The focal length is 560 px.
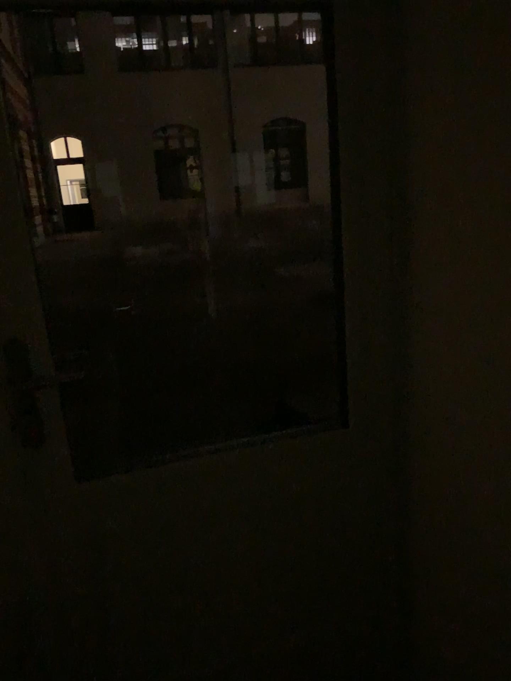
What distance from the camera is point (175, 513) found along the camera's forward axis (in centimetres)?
127

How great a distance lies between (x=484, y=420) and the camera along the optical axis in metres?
1.07

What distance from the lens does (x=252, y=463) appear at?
1.28 metres

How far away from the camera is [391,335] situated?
4.27ft

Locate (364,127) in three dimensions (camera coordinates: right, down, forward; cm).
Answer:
(22, -41, 112)

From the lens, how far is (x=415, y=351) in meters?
1.31

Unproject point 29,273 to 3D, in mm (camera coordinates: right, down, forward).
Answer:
(-419, -110, 1051)

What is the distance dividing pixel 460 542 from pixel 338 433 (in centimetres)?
35

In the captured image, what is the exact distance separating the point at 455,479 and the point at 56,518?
85 centimetres

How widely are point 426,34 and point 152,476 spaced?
3.47 feet

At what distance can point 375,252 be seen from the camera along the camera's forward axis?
119cm

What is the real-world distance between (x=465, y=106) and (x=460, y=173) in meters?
0.11

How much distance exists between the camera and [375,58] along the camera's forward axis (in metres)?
1.12

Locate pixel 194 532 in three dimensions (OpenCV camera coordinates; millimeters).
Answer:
(-137, 456, 1292)

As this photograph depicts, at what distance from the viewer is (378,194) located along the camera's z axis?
3.85 ft

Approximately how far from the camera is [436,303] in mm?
1180
